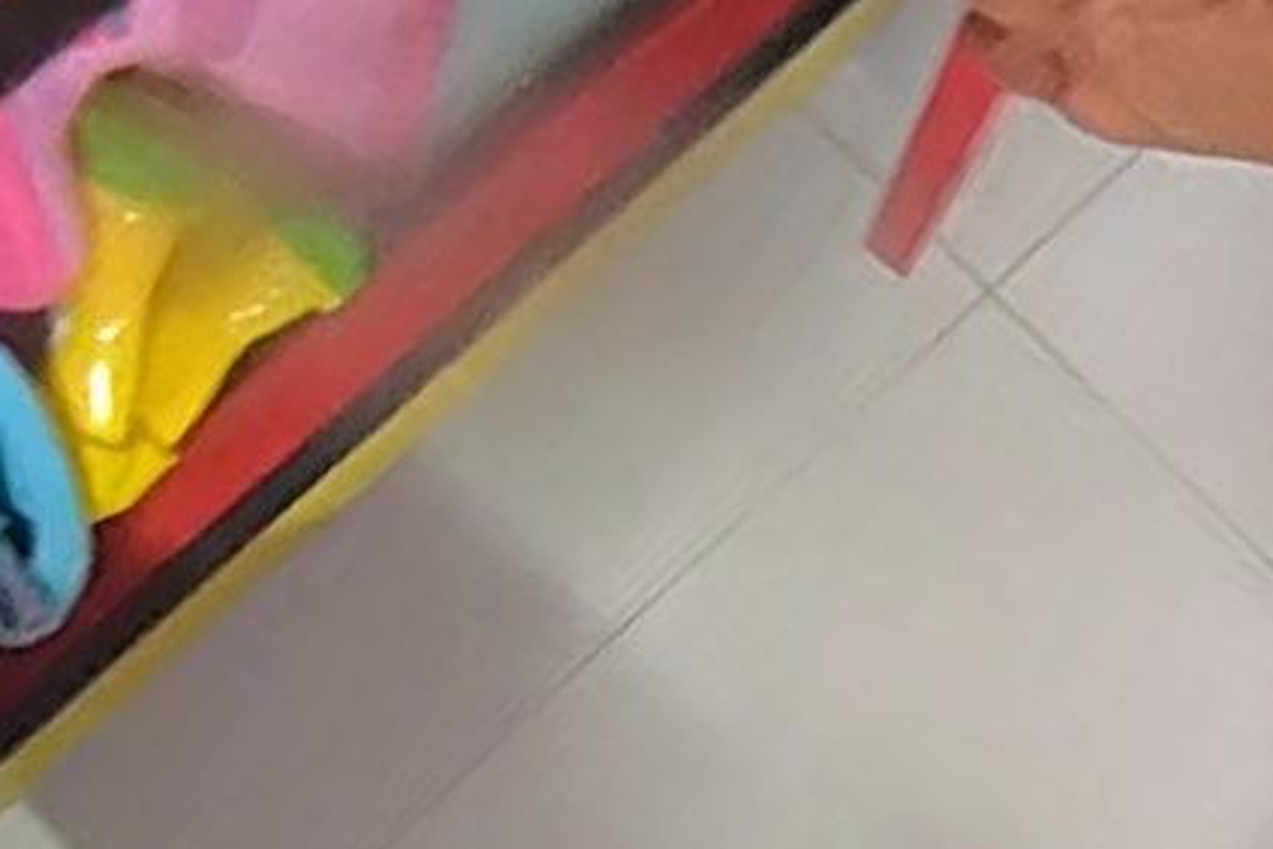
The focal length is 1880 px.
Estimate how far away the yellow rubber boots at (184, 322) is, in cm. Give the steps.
Edge pixels: (83, 492), (359, 221)
True size ~ 15.5 cm
Size in the image = sqrt((359 - 83)**2 + (492 - 221)**2) = 387 px
Distance from the camera = focal length * true size / size in the image = 1880 * 15.5 / 387 = 75.3 cm
